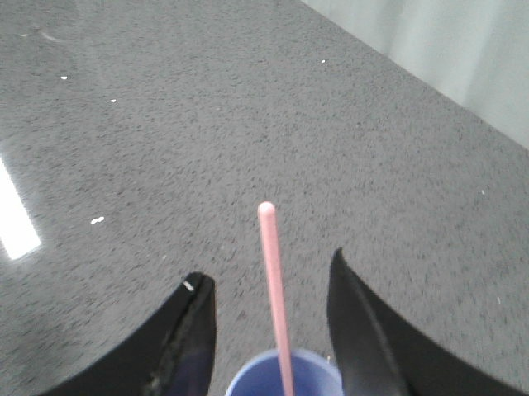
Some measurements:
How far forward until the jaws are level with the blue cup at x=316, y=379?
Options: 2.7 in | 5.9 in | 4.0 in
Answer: 4.0 in
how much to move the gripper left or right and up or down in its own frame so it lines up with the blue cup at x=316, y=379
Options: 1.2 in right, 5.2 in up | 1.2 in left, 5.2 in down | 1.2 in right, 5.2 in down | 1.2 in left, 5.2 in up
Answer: 1.2 in right, 5.2 in down
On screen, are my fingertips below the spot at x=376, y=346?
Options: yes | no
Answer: no
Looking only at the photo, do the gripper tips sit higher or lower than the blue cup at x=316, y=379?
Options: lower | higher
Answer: higher
